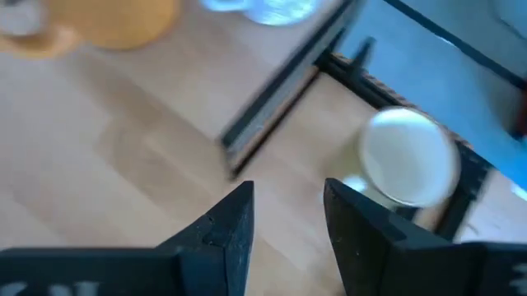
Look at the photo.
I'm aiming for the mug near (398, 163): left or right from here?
Right!

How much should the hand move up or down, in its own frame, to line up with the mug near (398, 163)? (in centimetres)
Go 4.1 centimetres down.

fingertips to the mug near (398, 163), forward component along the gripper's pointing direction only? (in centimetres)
About 12.2 centimetres, forward only.

